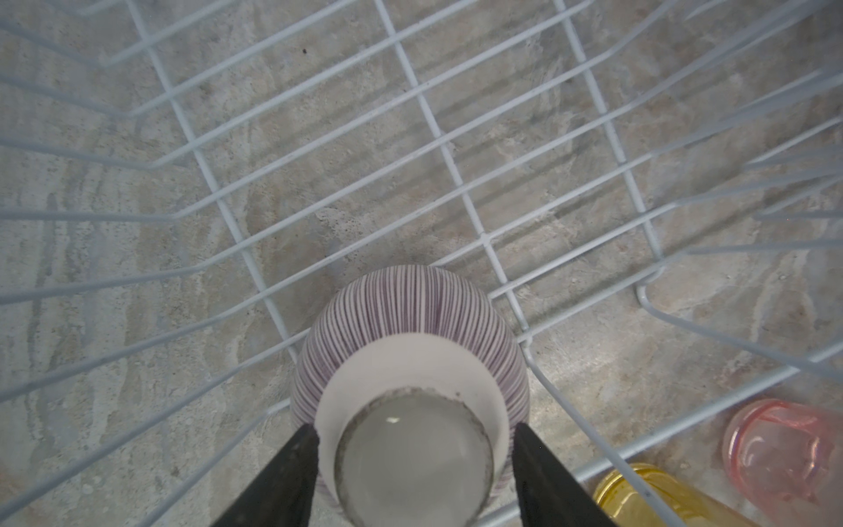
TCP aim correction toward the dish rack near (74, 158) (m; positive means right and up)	[-0.189, 0.066]
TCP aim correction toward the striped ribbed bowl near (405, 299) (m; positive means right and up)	[-0.002, 0.028]
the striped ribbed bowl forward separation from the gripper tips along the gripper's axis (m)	0.035
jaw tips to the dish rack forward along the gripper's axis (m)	0.116
